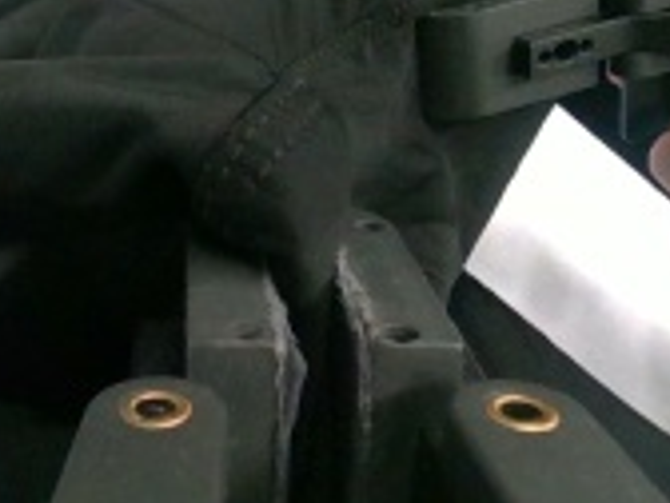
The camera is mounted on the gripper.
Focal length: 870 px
Question: How far away from the viewer does the fabric @ (21,81) sit? No need to be exact.
Answer: 10 cm

Question: How far is point (424,481) from where the picture was taken? No need to be exact.
Answer: 8 cm

Question: What's the camera's distance to point (313,473)? No need to be exact.
Answer: 9 cm

Question: Camera-to-point (548,361) range? No need to be exact.
Answer: 28 cm

Question: closer to camera: point (372,465) or point (101,9)?
Answer: Point (372,465)

Question: Measure the straight-line distance from the fabric @ (21,81) to point (548,361). No need to be exact.
Answer: 21 cm

Question: need distance point (313,473) to point (372,465)
No need to be exact.
Answer: 1 cm

Question: Estimate depth: point (321,269). No need to be exact.
Answer: 9 cm

